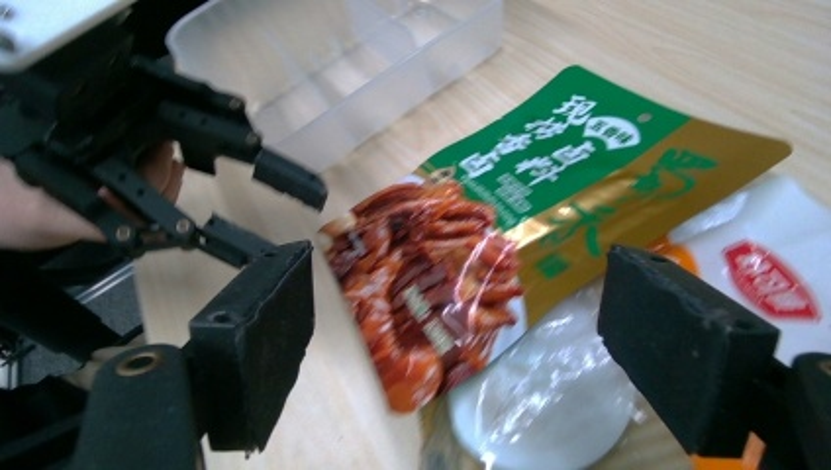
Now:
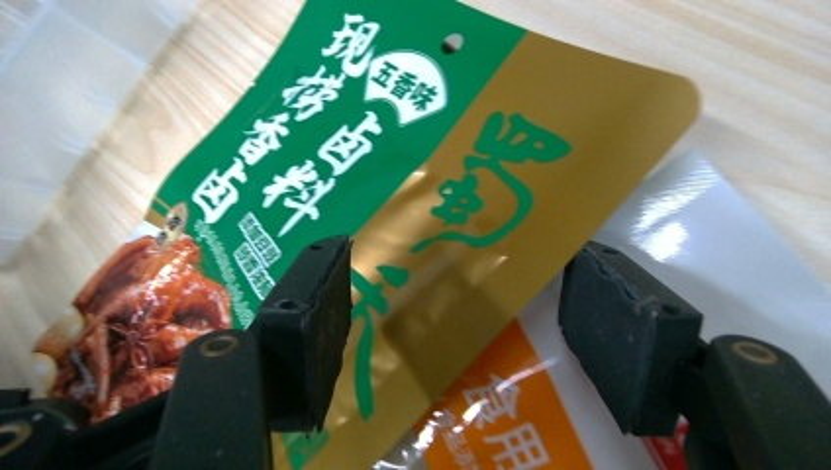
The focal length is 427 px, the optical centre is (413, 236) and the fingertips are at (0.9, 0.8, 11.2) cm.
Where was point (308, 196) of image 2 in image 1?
[547, 171]
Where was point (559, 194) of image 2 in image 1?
[709, 181]
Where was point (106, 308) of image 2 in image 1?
[385, 212]
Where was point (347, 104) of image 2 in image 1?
[571, 136]
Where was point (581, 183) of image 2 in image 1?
[722, 177]
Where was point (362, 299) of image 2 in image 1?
[585, 218]
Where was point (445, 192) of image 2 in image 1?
[639, 178]
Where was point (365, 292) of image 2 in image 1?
[587, 215]
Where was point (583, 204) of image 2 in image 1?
[723, 184]
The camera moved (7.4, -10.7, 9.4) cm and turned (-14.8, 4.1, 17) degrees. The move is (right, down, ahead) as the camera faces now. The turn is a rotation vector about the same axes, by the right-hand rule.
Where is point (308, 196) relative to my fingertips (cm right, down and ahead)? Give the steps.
In image 1: (547, 171)
Lens distortion: small
Without the rotation = (547, 171) rotated by (14.8, -4.1, -17) degrees = (481, 19)
Shift in y = 19 − 196 = -177 px
Pixels from centre = 19 − 236 = -217 px
Depth = (focal length × move down − pixels from centre × move ahead) ÷ shift = (427 × (-10.7) − (-217) × 9.4) ÷ (-177) = (-4568.9 − (-2039.8)) ÷ (-177) = -2529.1 ÷ (-177) = 14.3 cm
Right of the camera = (x − centre x) × depth ÷ focal length = (308 − 413) × 14.3 ÷ 427 = -3.5 cm
Down from the camera = (y − centre y) × depth ÷ focal length = (196 − 236) × 14.3 ÷ 427 = -1.3 cm
Offset = (right, down, depth) − fingertips = (-3.5, -1.3, 14.3) − (0.9, 0.8, 11.2) = (-4.4, -2.1, 3.1) cm
Between the fingers? no
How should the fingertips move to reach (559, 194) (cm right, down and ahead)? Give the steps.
In image 1: (709, 181)
Lens distortion: small
Without the rotation = (709, 181) rotated by (14.8, -4.1, -17) degrees = (645, -18)
Shift in y = -18 − 194 = -212 px
Pixels from centre = -18 − 236 = -254 px
Depth = (focal length × move down − pixels from centre × move ahead) ÷ shift = (427 × (-10.7) − (-254) × 9.4) ÷ (-212) = (-4568.9 − (-2387.6)) ÷ (-212) = -2181.3 ÷ (-212) = 10.3 cm
Right of the camera = (x − centre x) × depth ÷ focal length = (559 − 413) × 10.3 ÷ 427 = 3.5 cm
Down from the camera = (y − centre y) × depth ÷ focal length = (194 − 236) × 10.3 ÷ 427 = -1.0 cm
Offset = (right, down, depth) − fingertips = (3.5, -1.0, 10.3) − (0.9, 0.8, 11.2) = (2.6, -1.8, -0.9) cm
Between the fingers? no
